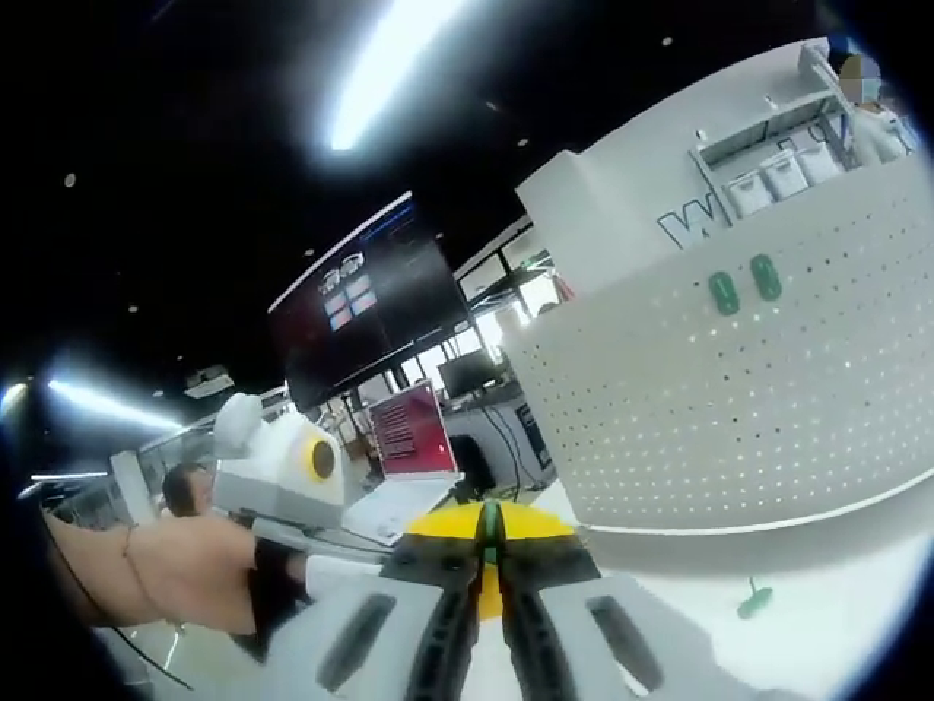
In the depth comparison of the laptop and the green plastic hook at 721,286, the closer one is the green plastic hook.
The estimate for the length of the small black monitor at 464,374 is 20.4 in.
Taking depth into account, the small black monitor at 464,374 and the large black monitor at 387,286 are 90.7 in apart.
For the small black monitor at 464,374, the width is 14.4 in.
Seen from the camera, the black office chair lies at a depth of 105.0 in.
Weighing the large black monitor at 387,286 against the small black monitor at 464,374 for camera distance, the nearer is the large black monitor.
